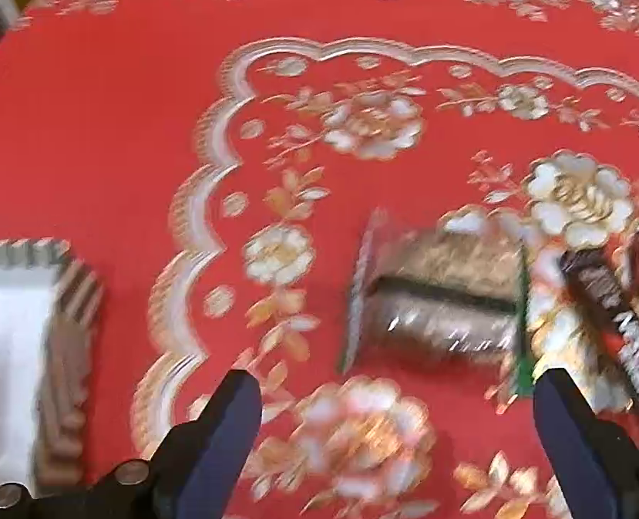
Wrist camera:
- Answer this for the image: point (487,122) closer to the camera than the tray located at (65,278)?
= No.
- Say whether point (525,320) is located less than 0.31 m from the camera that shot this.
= Yes.
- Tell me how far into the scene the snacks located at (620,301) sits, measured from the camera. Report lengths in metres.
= 0.167
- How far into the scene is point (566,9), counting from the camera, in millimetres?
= 275
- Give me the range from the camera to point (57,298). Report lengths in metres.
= 0.153
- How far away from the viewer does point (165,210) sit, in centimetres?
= 21.1
